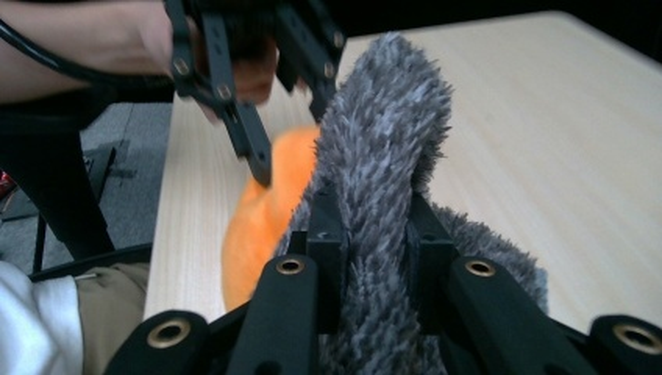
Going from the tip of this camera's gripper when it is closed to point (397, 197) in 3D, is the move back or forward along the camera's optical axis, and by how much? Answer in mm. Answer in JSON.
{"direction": "back", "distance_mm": 31}

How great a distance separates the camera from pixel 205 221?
0.287 m

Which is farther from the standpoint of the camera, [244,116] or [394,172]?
[244,116]

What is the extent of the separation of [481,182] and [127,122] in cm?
160.1

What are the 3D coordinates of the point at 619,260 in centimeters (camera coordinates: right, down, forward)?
(21.4, 5.4, 25.0)

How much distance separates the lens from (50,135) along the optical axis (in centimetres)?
34.7

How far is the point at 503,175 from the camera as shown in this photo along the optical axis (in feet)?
1.019

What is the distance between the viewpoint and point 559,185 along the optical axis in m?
0.301

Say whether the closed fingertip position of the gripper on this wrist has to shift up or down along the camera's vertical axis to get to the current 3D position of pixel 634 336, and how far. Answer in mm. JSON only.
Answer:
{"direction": "down", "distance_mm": 17}

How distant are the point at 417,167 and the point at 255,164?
0.079 m

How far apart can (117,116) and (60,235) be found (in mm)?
1283

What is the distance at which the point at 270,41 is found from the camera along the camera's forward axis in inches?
8.48

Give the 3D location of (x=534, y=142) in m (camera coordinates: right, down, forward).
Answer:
(0.205, -0.045, 0.340)

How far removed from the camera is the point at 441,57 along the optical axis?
462 mm

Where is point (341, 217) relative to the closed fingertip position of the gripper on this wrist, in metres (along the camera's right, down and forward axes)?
(-0.006, 0.001, -0.030)

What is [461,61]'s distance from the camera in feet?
1.482

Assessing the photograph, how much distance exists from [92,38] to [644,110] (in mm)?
540

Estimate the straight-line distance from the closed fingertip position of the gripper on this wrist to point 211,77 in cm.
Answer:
10.0

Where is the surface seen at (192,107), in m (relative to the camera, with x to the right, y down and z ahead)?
(-0.163, -0.095, 0.399)

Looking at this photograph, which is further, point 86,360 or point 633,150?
point 633,150

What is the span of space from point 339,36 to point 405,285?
0.153 metres

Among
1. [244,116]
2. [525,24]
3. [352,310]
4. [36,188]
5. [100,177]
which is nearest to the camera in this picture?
[352,310]

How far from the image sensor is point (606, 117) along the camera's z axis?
36.2 cm

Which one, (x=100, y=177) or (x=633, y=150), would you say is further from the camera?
(x=100, y=177)

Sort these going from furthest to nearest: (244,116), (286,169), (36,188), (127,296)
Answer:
(36,188), (127,296), (244,116), (286,169)

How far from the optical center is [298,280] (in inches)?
2.49

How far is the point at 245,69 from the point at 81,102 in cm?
22.0
